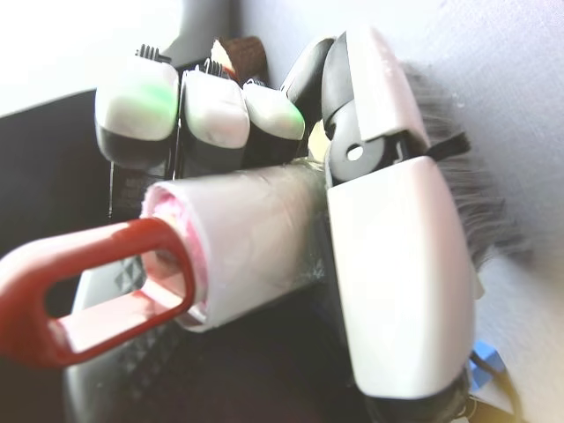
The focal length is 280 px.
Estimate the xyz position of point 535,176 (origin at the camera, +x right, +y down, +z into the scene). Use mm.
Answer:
(158, -32, 168)

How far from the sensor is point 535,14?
13.6 centimetres

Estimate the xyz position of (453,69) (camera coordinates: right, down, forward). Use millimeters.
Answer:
(116, -108, 185)

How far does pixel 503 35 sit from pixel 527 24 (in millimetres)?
12

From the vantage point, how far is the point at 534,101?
0.153 meters

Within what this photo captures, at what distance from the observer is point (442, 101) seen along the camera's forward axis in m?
0.201

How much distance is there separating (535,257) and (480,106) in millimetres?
111

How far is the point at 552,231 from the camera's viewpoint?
0.170 meters

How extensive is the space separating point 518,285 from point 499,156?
0.100 meters

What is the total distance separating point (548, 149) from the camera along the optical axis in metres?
0.156

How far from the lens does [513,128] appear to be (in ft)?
0.551

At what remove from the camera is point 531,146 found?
163mm

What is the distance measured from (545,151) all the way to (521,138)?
0.015 meters

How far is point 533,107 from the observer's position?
0.154 m

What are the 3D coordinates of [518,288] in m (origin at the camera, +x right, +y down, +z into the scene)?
(0.179, 0.047, 0.205)

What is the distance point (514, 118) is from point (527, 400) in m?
0.241

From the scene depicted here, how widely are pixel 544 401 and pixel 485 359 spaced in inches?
1.99

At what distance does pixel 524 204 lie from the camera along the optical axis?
17.9cm
